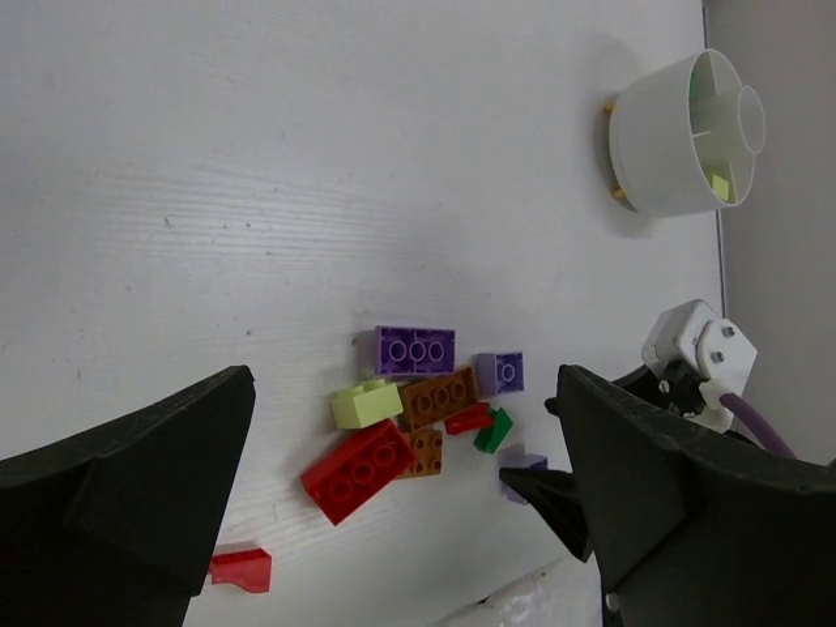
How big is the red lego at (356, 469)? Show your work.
Physical span ≈ 6.2 cm
Edge pixels: (316, 502), (400, 435)
Span in the image = √((400 - 316)² + (502 - 435)²) = 107 px
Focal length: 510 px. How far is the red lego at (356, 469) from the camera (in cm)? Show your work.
Depth = focal length × physical span / span in the image = 510 × 6.2 / 107 = 29.6 cm
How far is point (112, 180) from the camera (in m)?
0.26
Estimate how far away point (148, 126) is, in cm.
26.7
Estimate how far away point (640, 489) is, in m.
0.09
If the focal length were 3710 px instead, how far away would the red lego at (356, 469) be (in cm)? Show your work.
Depth = focal length × physical span / span in the image = 3710 × 6.2 / 107 = 215.0 cm
